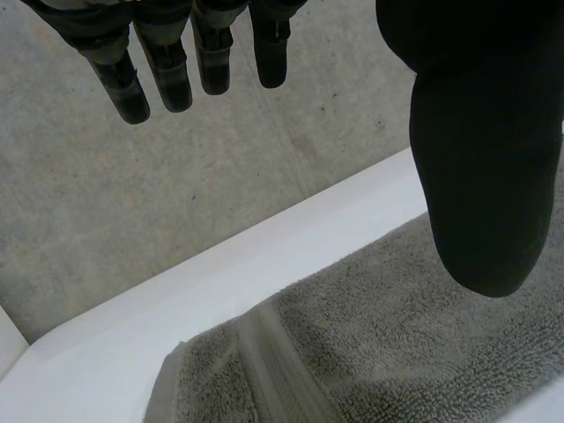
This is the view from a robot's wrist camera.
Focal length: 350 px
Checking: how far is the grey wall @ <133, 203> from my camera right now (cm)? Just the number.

61.5

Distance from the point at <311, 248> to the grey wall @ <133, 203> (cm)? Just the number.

35.0

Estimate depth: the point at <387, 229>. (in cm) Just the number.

40.8

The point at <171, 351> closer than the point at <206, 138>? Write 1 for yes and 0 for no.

1

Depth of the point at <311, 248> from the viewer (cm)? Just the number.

45.1

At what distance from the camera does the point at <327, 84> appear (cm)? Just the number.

69.8

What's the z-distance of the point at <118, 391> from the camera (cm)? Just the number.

31.4

